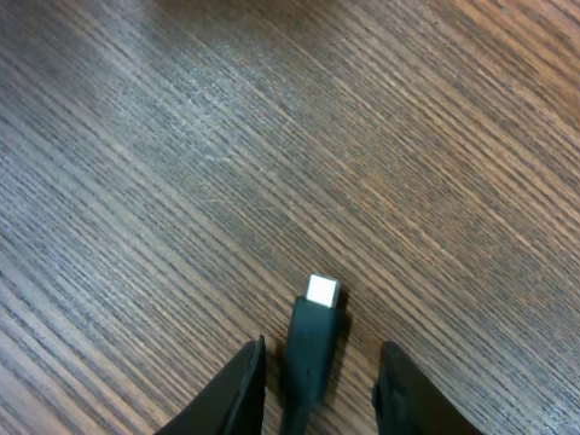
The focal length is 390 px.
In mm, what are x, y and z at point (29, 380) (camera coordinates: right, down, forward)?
(-70, 44, 111)

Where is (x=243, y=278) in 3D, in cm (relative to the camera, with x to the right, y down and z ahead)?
(-1.2, 1.6, 10.2)

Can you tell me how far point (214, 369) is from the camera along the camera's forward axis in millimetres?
104

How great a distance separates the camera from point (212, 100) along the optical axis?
102 millimetres

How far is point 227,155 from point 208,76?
0.068ft

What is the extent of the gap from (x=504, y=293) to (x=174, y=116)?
3.73 inches

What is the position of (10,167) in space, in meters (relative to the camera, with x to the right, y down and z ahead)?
(-0.074, -0.013, 0.111)

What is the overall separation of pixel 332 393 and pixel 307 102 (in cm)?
7.4

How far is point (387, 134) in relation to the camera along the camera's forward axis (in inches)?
3.78

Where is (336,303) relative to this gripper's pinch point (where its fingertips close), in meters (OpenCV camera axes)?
(0.003, -0.014, -0.001)

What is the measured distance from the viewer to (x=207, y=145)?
10.2 cm

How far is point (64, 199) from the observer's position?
108mm

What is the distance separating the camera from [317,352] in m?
0.093

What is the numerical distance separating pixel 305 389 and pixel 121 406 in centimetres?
5.1

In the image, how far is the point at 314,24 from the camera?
0.098 m

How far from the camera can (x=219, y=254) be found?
10.3 centimetres

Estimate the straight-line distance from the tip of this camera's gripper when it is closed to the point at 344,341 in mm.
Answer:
8

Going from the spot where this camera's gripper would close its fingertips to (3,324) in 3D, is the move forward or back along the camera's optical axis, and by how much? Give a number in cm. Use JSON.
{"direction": "forward", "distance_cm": 1.8}

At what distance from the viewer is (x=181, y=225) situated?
10.4 centimetres

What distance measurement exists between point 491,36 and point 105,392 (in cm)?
13.5

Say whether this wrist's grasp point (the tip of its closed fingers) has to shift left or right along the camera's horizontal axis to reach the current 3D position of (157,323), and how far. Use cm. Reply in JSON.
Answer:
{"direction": "left", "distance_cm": 4.2}

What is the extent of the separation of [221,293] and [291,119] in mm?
48

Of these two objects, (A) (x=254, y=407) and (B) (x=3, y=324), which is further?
(B) (x=3, y=324)
